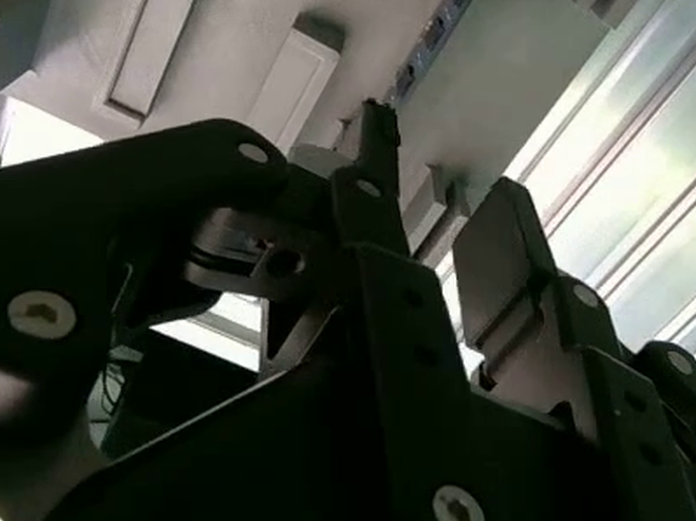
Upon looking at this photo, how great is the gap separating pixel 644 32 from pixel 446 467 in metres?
0.20

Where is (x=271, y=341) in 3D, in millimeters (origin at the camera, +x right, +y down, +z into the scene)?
(-12, 13, 113)

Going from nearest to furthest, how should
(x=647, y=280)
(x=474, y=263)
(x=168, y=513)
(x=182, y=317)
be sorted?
(x=168, y=513) → (x=182, y=317) → (x=474, y=263) → (x=647, y=280)

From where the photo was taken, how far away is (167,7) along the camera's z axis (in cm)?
21.1

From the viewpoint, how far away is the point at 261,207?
0.11 metres

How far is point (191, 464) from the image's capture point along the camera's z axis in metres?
0.07

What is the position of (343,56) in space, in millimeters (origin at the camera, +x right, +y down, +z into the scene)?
(-1, -67, 226)

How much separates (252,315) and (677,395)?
213 millimetres

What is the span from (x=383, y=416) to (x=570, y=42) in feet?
0.60

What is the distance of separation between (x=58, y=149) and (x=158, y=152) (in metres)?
0.18

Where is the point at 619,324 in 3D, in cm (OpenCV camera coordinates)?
(11.7, 2.7, 29.3)

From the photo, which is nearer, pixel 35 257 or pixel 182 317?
pixel 35 257

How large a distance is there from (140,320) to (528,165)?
186 millimetres

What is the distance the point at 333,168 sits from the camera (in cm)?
12.4

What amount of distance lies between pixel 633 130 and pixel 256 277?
18.0 centimetres

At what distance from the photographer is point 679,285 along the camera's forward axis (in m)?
0.28

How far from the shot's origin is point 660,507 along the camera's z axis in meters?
0.08

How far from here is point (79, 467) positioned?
0.07 meters

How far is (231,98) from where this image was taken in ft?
0.78

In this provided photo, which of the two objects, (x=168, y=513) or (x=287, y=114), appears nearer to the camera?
(x=168, y=513)

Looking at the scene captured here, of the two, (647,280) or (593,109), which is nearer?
(593,109)

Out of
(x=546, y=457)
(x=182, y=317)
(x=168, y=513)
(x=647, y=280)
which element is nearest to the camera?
(x=168, y=513)

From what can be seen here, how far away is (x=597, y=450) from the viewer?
87 millimetres
